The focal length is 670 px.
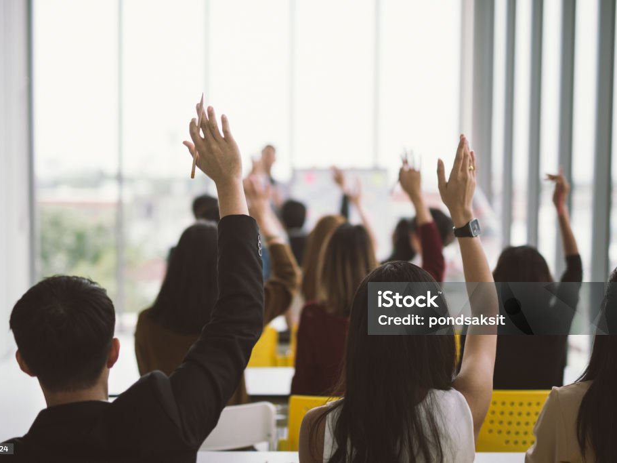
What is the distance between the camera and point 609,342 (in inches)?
56.7

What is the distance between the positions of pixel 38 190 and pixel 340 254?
5.65m

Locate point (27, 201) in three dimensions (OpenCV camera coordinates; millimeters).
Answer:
(-3008, -319, 7107)

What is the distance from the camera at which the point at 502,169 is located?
24.2 feet

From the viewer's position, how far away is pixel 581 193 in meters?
4.98

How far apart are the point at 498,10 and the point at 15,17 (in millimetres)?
5173

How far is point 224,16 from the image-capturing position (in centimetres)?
753

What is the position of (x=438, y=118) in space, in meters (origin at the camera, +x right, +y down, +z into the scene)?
(1.52, -1.32, 7.83)

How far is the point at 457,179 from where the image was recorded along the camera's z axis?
68.3 inches

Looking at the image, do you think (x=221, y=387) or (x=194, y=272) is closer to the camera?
(x=221, y=387)

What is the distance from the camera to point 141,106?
744 cm

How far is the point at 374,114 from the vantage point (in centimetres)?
773

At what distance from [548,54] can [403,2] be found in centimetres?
242

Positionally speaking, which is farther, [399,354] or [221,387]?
[399,354]

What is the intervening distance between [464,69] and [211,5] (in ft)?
9.90

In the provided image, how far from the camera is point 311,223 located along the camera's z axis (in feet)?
23.2

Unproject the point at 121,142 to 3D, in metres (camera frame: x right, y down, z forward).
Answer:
(-2.10, -0.99, 7.46)

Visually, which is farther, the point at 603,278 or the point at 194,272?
the point at 603,278

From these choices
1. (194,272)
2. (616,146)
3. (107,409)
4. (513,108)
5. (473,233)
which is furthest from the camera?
(513,108)

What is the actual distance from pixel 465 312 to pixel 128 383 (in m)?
3.56

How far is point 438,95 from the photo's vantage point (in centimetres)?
784

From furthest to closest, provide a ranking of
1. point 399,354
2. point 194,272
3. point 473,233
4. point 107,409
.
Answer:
1. point 194,272
2. point 473,233
3. point 399,354
4. point 107,409

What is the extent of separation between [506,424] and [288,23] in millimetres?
6186
